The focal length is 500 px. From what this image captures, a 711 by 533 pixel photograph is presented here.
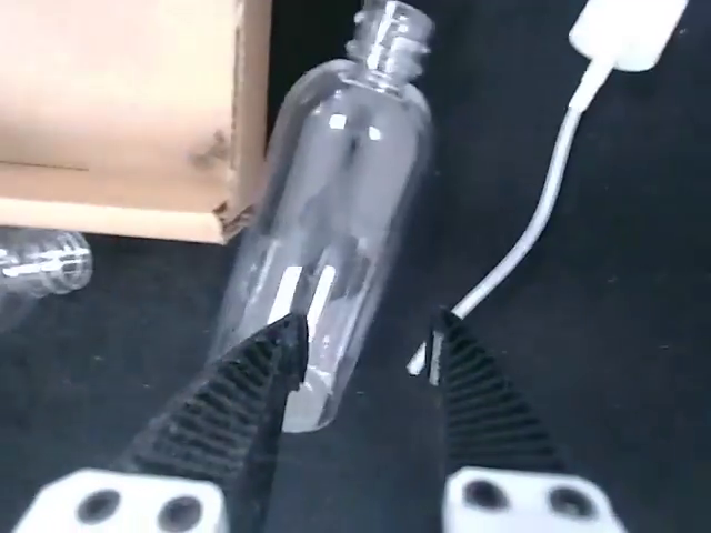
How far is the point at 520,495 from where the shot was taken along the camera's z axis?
7.5cm

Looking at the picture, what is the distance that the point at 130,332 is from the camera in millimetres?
169

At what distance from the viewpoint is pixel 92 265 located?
0.165 m

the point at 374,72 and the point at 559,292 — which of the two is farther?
the point at 559,292

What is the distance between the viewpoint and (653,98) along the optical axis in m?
0.149

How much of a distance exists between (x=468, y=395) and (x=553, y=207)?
0.083m

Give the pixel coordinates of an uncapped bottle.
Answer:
(334, 200)

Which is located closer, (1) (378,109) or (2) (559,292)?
(1) (378,109)

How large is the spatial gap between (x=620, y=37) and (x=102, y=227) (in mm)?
143

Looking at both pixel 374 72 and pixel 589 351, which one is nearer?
pixel 374 72

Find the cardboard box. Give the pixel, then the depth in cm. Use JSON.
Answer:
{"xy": [123, 111], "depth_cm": 15.1}

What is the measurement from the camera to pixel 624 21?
139 millimetres

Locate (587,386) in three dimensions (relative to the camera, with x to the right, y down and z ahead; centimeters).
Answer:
(8.0, 4.2, 17.1)

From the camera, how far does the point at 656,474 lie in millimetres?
179

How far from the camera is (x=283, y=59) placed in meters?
0.149

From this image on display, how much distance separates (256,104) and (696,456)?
0.188 m

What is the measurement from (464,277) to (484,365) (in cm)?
5.9

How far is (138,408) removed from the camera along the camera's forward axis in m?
0.175

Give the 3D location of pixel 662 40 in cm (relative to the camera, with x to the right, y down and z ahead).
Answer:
(8.7, -6.1, 14.0)
